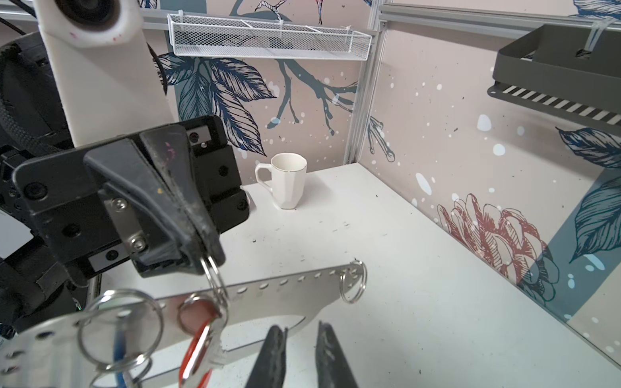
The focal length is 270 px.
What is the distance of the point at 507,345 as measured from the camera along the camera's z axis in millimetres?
452

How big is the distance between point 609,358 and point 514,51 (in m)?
0.509

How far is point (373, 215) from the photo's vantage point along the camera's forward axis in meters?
0.681

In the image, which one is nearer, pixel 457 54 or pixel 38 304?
pixel 38 304

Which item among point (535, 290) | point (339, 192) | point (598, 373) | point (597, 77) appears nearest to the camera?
point (597, 77)

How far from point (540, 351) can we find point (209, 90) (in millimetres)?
788

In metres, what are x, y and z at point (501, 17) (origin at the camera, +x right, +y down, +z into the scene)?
(0.339, -0.294, 0.477)

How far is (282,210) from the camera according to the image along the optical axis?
2.160ft

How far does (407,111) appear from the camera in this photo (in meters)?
0.742

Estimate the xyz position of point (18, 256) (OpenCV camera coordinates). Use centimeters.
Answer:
(-32.6, 6.5, 28.9)

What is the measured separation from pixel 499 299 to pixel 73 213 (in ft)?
2.096

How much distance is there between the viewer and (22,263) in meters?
0.290

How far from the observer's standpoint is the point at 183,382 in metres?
0.087

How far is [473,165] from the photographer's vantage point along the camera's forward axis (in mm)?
624

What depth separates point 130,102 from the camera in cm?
13.4

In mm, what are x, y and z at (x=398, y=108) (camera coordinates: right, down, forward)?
(250, -230, 769)

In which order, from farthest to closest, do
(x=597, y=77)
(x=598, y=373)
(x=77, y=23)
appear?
(x=598, y=373) > (x=597, y=77) > (x=77, y=23)

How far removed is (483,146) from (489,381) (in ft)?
1.373

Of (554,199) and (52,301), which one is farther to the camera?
(554,199)

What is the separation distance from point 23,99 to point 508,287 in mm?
729

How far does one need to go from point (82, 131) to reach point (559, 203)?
2.238 feet

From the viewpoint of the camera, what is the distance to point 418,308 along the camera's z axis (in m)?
0.487

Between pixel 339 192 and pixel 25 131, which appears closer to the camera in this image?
pixel 25 131
